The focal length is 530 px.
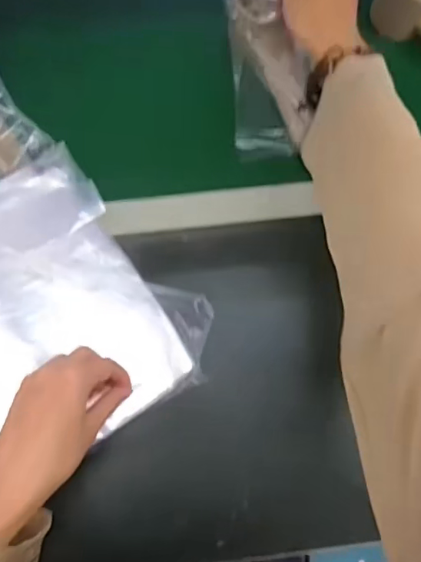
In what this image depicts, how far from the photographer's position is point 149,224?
511mm

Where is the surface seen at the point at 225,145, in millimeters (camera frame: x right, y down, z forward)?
(13, -129, 533)

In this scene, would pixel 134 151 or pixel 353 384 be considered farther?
pixel 134 151

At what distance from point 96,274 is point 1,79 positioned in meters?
0.196

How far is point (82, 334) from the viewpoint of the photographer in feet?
1.470

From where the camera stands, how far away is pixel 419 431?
30.7 cm

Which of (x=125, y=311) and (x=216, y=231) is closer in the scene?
(x=125, y=311)

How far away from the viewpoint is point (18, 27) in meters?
0.495

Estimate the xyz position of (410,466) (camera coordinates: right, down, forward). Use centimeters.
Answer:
(11.8, 11.0, 31.1)

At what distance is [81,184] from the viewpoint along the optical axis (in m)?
0.476

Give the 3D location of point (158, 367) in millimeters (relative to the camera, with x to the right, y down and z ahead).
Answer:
(-47, 78, 464)

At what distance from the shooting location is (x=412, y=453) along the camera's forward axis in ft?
1.019

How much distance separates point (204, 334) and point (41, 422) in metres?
0.172

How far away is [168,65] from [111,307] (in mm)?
234

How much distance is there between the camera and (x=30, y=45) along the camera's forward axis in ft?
1.617

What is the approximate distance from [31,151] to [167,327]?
0.677ft

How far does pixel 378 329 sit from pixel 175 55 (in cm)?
31.8

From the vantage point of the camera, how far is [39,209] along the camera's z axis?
461 millimetres

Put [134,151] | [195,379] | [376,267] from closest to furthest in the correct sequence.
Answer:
[376,267]
[195,379]
[134,151]

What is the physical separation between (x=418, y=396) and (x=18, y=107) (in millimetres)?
414

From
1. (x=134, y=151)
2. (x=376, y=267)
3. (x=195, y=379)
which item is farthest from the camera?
(x=134, y=151)

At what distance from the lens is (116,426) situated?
1.436 ft

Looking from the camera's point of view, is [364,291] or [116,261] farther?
[116,261]
